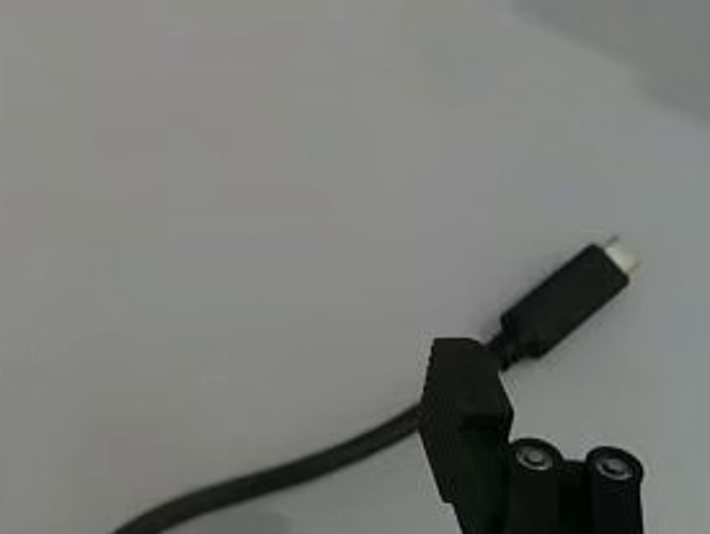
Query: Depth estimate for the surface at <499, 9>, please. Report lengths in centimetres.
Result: 27.4 centimetres
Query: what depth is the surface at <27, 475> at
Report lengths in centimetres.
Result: 19.2 centimetres
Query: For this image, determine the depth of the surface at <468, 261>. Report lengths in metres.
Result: 0.233 metres
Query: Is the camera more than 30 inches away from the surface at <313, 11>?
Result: No
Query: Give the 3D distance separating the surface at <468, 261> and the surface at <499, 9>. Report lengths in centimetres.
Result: 7.8 centimetres
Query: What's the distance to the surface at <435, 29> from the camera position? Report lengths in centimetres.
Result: 26.8 centimetres
